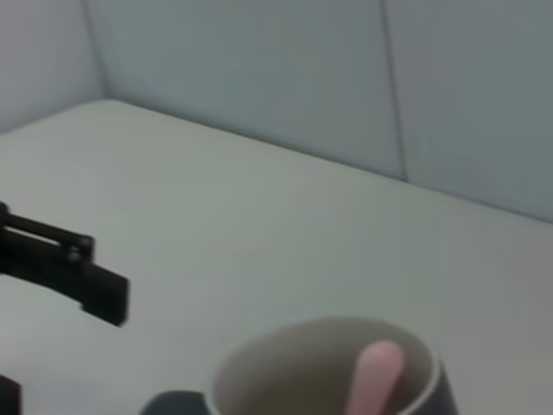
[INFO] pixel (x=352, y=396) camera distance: 38.2 centimeters
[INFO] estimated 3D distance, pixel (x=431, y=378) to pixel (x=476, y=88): 29.5 centimeters
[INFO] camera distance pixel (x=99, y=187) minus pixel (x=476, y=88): 17.6 centimeters
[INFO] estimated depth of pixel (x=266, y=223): 68.8 centimeters
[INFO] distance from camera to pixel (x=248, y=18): 75.6 centimeters
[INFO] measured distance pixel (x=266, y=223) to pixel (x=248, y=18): 15.8 centimeters
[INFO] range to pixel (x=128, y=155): 84.6 centimeters
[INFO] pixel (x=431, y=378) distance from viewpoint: 35.3 centimeters
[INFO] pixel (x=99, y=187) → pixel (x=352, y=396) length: 44.5 centimeters
